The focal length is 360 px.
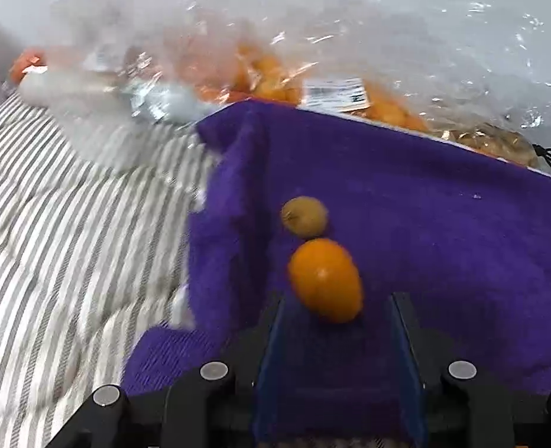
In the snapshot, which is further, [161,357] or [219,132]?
[219,132]

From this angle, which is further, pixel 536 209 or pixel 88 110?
pixel 536 209

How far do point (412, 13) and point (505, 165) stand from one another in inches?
7.10

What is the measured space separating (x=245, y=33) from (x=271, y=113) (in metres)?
0.12

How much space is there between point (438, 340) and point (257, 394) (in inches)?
1.85

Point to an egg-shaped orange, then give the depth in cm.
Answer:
[325, 281], 16.1 cm

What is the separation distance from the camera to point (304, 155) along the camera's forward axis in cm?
25.3

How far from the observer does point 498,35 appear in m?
0.29

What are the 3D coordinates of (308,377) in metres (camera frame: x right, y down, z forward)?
(0.012, 0.068, 0.150)

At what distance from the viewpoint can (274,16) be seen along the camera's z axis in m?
0.32

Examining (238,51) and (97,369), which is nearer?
(97,369)

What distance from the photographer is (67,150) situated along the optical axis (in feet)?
0.76

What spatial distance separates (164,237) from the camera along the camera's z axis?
19.8 cm

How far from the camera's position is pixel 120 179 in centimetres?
22.4

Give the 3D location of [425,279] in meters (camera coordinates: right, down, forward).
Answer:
(0.089, 0.034, 0.203)

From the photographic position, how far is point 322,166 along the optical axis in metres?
0.25

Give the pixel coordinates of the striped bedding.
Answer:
(18, 272)

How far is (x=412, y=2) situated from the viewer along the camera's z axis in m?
0.30

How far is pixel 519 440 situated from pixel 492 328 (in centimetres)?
14.9
